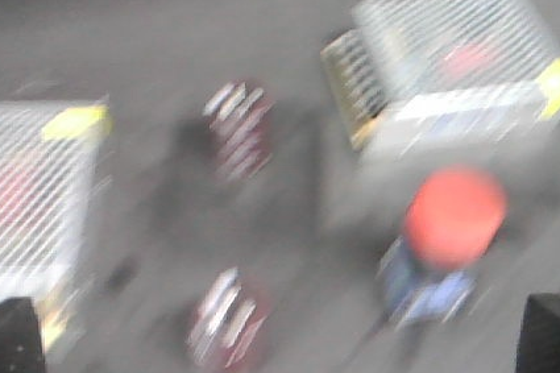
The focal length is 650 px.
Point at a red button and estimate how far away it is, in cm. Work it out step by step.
Location: (459, 208)
Opposite edges: (416, 197), (493, 236)
Span in the image = sqrt((493 - 416)^2 + (236 - 197)^2) = 86 px
Real span ≈ 3.8 cm
Distance from the camera = focal length * real span / span in the image = 650 * 3.8 / 86 = 28.7 cm
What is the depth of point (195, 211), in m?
0.380
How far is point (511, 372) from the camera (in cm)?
33.7
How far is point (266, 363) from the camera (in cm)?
33.1
